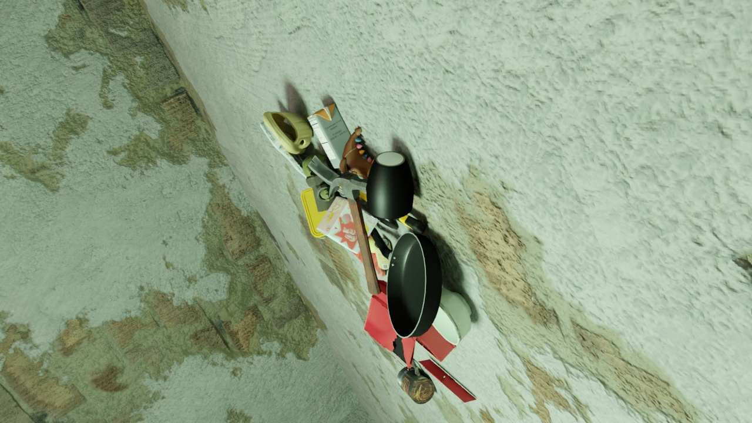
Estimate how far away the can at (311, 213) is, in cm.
145.3
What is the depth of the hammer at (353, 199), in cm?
110.8
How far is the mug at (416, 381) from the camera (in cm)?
165.9
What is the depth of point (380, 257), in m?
1.265
